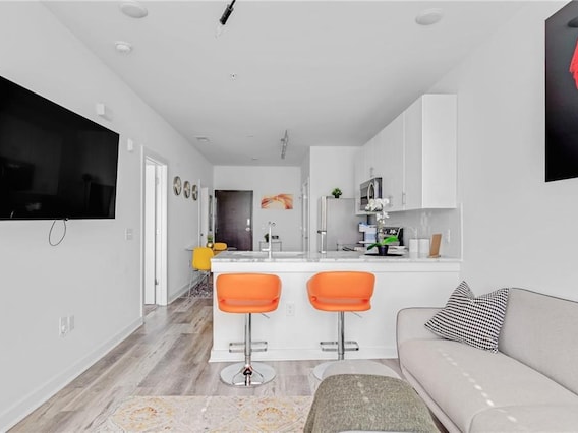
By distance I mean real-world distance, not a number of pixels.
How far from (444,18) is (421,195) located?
55.7 inches

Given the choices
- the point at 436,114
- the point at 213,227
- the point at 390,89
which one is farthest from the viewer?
the point at 213,227

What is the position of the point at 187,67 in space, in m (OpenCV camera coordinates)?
(-0.94, -1.38, 3.30)

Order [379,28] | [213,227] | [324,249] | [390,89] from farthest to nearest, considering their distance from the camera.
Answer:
[213,227] > [324,249] > [390,89] > [379,28]

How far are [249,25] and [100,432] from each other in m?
2.85

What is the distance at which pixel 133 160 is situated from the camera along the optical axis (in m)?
4.00

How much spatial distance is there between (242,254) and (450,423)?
243 cm

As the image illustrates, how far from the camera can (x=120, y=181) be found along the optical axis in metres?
3.66

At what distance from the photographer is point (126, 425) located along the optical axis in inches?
85.9

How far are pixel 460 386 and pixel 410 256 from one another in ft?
6.72

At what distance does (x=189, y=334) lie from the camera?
3926mm

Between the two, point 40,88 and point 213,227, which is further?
point 213,227

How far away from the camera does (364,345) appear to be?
3385 millimetres

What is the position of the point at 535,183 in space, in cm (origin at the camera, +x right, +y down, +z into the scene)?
(157, -21, 230)

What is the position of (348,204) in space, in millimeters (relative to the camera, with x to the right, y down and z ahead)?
(1048, -206, 6310)

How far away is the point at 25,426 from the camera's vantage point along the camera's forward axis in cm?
216

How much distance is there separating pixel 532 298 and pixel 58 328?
3216 mm

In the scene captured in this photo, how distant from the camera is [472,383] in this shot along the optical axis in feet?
5.83

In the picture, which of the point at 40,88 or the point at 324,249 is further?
the point at 324,249

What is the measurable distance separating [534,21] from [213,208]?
752cm

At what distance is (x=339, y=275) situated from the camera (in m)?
2.81

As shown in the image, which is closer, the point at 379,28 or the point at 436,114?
the point at 379,28

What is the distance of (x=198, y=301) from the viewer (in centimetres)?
556
